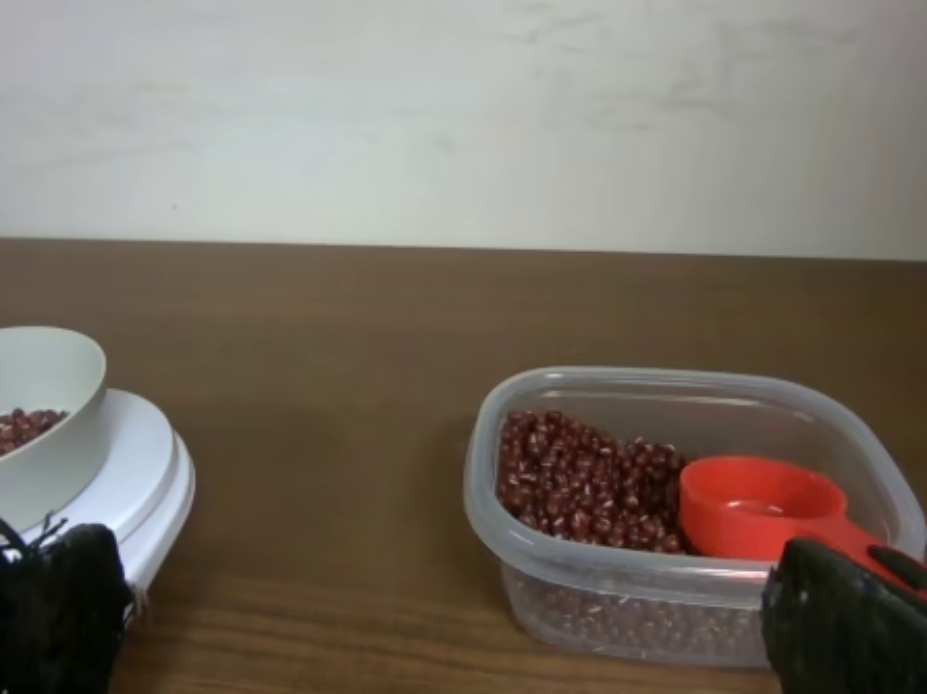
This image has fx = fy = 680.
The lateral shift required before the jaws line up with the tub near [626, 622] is 6.3cm to the right.
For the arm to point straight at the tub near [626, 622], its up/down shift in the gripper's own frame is 13.4cm down.
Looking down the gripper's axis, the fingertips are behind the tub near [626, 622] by 10.8cm.
